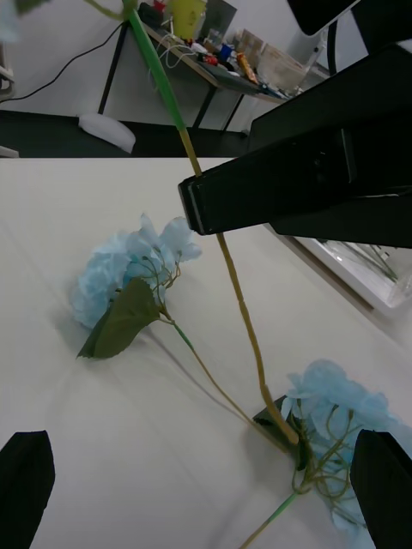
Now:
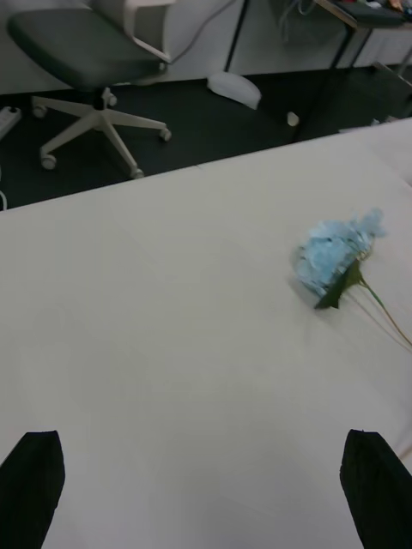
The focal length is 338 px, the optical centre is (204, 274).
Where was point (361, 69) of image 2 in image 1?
[233, 133]
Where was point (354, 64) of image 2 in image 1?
[227, 128]
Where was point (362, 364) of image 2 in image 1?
[150, 440]
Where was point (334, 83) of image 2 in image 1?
[210, 141]
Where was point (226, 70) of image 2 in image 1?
[100, 113]
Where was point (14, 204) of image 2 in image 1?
out of view
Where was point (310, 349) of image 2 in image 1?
[59, 427]
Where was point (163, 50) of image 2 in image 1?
[5, 65]
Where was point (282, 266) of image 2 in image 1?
[49, 296]
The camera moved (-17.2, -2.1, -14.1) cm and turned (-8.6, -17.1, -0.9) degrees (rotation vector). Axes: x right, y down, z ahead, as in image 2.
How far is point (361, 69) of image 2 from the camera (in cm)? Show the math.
Match in image 1: (233, 133)
Lens distortion: too large to triangulate
Depth by eye ≈ 340.0 cm
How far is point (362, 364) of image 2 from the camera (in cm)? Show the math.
Match in image 1: (150, 440)
Lens distortion: small
With the camera's turn undone = (150, 440) rotated by (8.6, 17.1, 0.9) degrees = (250, 380)
Shift in x = 250 - 362 = -112 px
Pixels from centre = 250 - 204 = 46 px
Depth = (focal length * move right - pixels from centre * move ahead) / shift = (338 * (-17.2) - 46 * (-14.1)) / (-112) = (-5813.6 - (-648.6)) / (-112) = -5165 / (-112) = 46.1 cm
